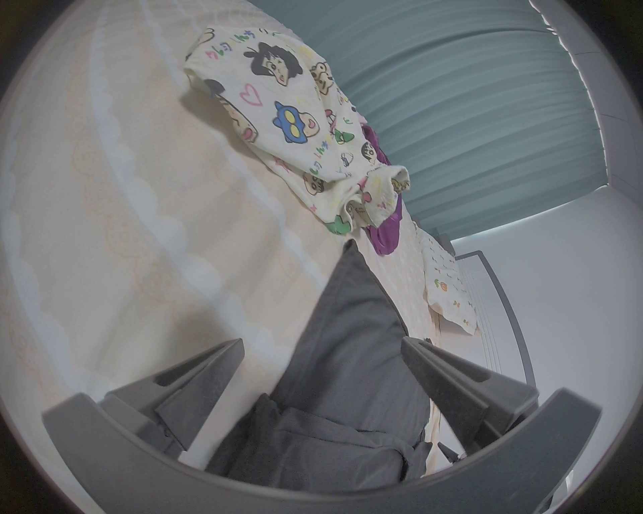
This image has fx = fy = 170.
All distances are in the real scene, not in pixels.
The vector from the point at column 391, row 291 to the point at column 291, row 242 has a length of 25.8 centimetres.
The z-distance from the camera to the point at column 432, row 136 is 102.5 centimetres.
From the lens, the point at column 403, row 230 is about 66.2 centimetres away.
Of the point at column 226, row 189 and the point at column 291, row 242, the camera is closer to the point at column 226, row 189.
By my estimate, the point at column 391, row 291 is 32.8 centimetres from the camera.
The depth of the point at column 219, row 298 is 8.8 centimetres.
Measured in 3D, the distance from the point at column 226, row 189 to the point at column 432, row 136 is 157.1 centimetres.
